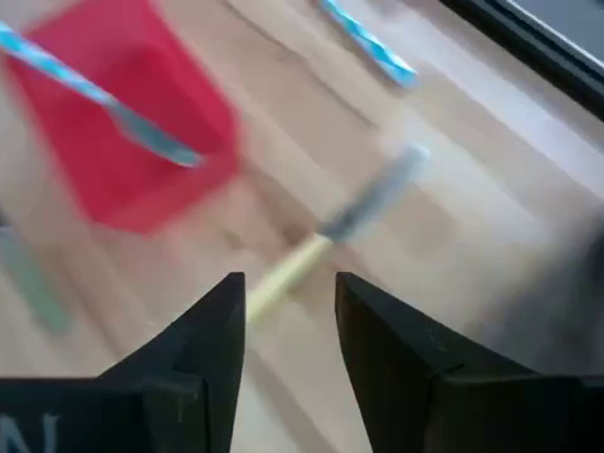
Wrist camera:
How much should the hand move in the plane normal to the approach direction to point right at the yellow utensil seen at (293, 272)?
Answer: 14 millimeters to the right / 85 millimeters down
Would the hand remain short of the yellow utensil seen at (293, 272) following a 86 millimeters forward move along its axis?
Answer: yes
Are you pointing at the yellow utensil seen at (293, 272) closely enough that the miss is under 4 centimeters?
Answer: no
